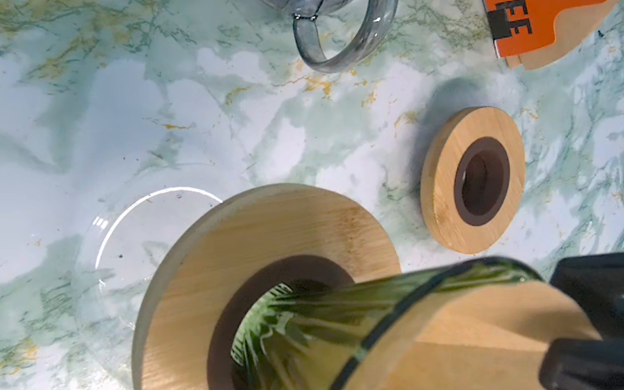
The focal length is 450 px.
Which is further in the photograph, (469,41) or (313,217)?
(469,41)

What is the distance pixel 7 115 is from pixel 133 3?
0.077 m

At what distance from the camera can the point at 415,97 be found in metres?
0.333

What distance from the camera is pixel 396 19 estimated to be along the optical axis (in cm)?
31.2

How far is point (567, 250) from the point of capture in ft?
1.563

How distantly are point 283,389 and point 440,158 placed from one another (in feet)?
0.797

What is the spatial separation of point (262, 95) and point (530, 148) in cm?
26.4

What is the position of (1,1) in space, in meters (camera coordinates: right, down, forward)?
(-0.135, -0.079, 0.186)

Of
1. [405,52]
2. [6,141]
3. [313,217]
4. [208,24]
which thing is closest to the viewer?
[313,217]

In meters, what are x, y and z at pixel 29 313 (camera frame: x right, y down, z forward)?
(-0.139, 0.054, 0.207)

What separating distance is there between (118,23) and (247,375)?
0.168m

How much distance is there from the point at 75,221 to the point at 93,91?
2.37 inches

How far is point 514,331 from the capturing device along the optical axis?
0.125 m

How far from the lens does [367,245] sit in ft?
0.526

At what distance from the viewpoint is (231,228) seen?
13.0cm

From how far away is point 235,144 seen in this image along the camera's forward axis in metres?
0.258

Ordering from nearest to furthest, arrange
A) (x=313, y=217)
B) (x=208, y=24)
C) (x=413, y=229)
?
1. (x=313, y=217)
2. (x=208, y=24)
3. (x=413, y=229)

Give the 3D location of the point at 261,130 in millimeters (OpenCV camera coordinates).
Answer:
(-31, -35, 267)

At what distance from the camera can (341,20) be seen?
28.9 cm

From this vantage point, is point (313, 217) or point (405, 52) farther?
point (405, 52)

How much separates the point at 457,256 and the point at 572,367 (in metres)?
0.279

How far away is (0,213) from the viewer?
19.5 cm
